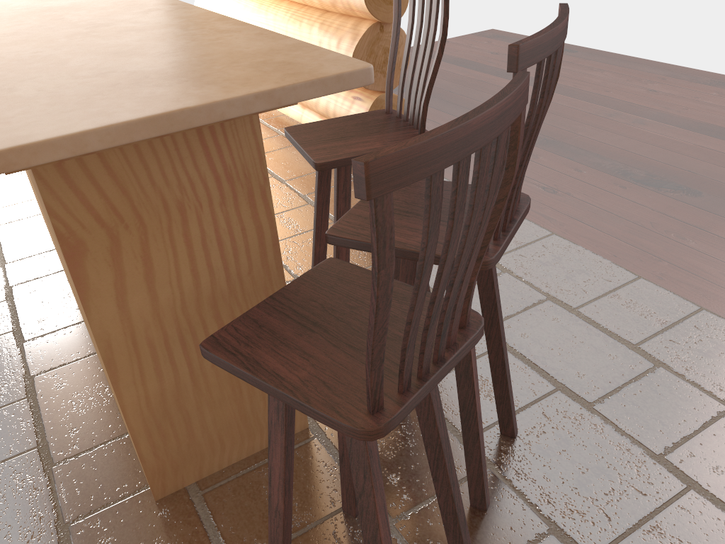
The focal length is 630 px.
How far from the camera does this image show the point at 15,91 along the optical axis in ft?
4.36

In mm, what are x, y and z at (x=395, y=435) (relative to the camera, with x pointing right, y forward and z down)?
(110, 2105, 547)

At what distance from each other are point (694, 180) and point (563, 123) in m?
1.18

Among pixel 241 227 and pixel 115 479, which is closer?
pixel 241 227

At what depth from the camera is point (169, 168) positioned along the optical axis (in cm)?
152

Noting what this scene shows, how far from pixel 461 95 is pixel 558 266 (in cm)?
274

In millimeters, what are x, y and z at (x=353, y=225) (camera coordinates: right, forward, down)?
(-22, 1568, -116)

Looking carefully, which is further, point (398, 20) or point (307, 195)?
point (307, 195)

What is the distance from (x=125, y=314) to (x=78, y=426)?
86 centimetres

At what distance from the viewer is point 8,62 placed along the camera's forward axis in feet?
5.18

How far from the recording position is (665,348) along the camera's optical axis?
2383mm

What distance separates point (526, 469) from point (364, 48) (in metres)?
2.62

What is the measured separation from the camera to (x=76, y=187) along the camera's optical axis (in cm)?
143

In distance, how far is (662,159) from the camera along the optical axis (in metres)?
3.87

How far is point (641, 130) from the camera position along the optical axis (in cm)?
429

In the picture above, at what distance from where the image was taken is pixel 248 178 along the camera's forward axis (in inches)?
64.7

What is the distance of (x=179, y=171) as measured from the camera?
1.54 meters

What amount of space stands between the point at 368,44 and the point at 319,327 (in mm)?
2842

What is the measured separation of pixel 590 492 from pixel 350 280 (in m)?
1.07

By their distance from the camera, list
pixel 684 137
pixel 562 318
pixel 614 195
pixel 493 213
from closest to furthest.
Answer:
pixel 493 213 → pixel 562 318 → pixel 614 195 → pixel 684 137

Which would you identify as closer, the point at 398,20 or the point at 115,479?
the point at 115,479

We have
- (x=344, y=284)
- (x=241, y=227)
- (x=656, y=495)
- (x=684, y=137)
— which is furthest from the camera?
(x=684, y=137)

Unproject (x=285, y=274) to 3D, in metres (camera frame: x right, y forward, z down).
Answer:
(-0.37, 3.03, 0.01)
